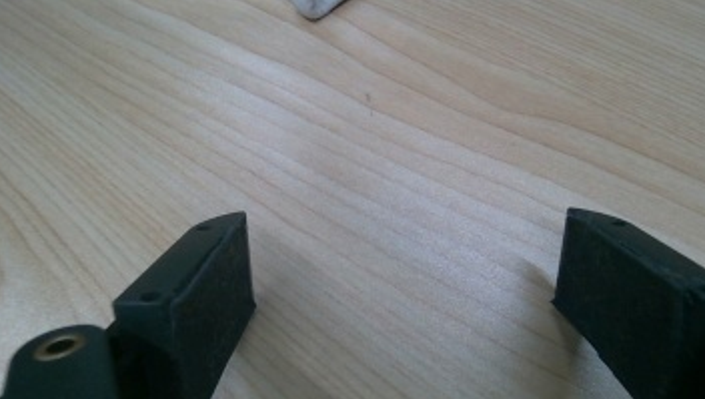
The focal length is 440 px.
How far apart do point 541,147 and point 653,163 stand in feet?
0.110

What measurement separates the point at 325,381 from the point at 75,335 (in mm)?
57

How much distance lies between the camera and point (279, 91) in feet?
0.473

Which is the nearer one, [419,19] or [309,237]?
[309,237]

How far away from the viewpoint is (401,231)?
11.9 cm

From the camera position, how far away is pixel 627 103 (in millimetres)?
139

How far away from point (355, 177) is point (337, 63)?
1.84 inches

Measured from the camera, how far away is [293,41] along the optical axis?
15.7cm

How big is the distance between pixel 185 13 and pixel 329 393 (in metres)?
0.145

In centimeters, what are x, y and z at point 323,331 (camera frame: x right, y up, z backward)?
(-0.7, -3.2, -10.6)

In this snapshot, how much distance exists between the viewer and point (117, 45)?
0.521 feet

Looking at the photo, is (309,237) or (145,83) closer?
(309,237)

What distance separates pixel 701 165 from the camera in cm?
12.6

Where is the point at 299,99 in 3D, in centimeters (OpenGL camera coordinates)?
(-1.7, 3.3, -14.4)

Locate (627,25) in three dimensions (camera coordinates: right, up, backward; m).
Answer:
(0.102, 0.064, -0.157)

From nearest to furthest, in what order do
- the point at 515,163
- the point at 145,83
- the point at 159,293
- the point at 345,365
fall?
1. the point at 159,293
2. the point at 345,365
3. the point at 515,163
4. the point at 145,83

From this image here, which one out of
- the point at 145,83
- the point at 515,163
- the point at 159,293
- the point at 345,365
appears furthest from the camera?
the point at 145,83

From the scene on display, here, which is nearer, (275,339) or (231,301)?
(231,301)

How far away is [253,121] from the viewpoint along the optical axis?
0.139 meters

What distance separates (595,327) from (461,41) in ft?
0.366

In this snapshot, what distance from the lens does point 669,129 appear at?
0.133 meters

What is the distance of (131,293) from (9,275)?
7.8cm

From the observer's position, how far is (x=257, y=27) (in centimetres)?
16.1
